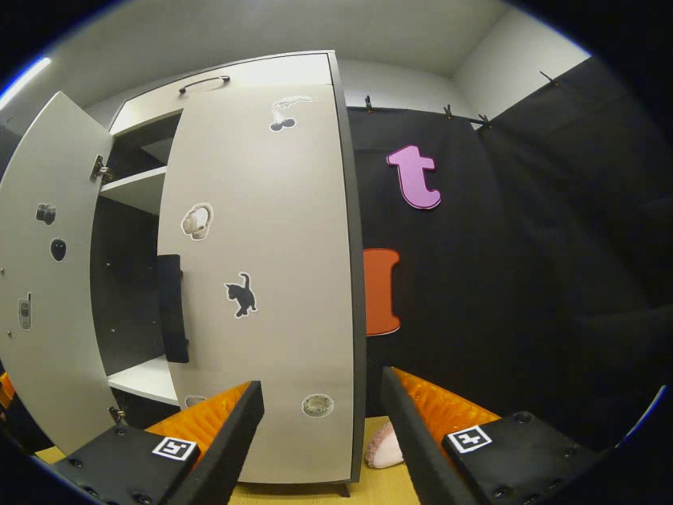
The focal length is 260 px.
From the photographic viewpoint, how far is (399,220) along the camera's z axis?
2.673ft

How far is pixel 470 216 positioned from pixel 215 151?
84.1 cm

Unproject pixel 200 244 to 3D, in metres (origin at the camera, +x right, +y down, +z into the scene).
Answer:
(-0.165, -0.013, 0.284)

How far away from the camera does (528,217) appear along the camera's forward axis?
2.394 ft

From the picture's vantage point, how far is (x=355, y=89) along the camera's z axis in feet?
3.37

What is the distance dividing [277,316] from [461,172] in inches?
36.00

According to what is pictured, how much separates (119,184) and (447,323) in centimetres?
103.1

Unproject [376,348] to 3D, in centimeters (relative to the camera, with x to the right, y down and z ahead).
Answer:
(13.7, 35.4, 77.9)

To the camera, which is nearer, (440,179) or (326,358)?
(326,358)

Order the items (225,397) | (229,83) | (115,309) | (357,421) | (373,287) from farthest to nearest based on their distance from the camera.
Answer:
(373,287) > (115,309) > (229,83) > (357,421) > (225,397)

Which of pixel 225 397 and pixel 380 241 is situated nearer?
pixel 225 397

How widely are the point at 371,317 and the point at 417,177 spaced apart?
563 millimetres

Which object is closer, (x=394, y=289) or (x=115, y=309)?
(x=115, y=309)

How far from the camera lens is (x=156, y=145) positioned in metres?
0.49

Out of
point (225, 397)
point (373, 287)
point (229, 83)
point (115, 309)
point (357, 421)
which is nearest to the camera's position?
point (225, 397)

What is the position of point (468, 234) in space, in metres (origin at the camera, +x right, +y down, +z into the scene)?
(0.472, -0.080, 0.828)

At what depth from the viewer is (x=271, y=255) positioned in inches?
11.33

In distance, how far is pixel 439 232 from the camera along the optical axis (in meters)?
0.82

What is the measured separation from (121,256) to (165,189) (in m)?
0.35

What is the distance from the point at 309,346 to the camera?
0.28m

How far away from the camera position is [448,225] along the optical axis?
0.83 meters

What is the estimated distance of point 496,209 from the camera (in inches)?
33.47

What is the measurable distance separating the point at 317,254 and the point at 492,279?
31.36 inches
